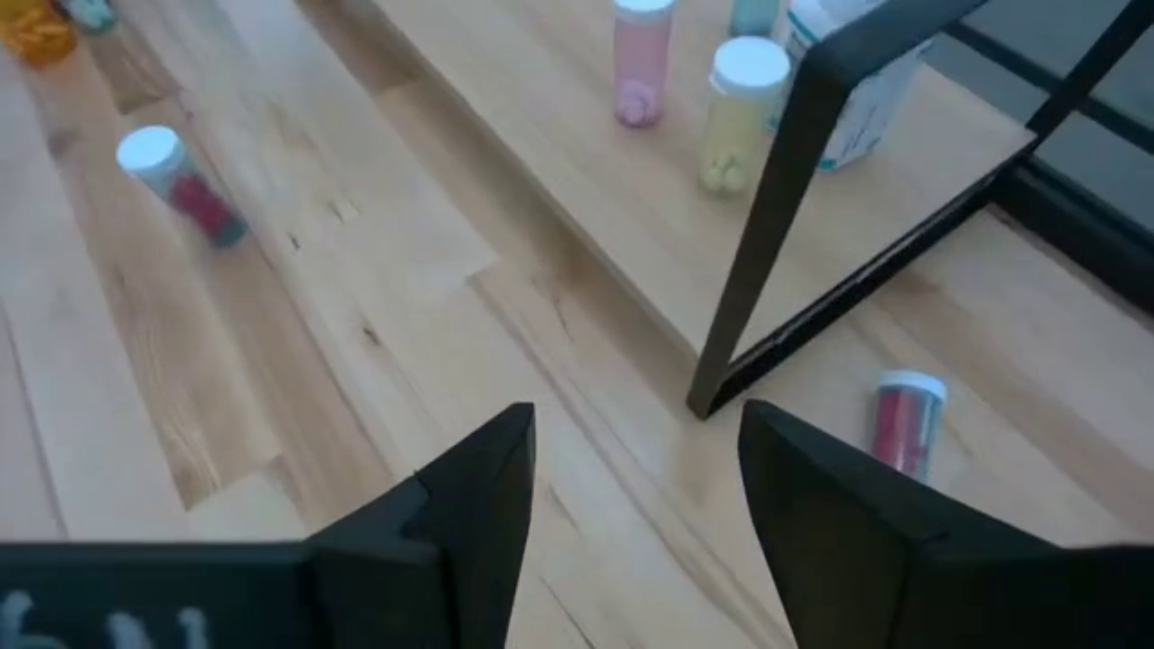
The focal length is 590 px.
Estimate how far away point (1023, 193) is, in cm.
29.1
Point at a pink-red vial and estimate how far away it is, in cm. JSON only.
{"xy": [900, 422], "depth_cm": 23.6}
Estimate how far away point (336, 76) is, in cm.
36.9
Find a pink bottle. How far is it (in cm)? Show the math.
Location: (641, 60)
Endpoints: (615, 63), (668, 63)
Size in the image = 668 - 615 = 53 px
Real size ~ 2.2 cm
Depth = focal length * real size / size in the image = 590 * 2.2 / 53 = 24.5 cm
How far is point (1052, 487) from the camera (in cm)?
23.7
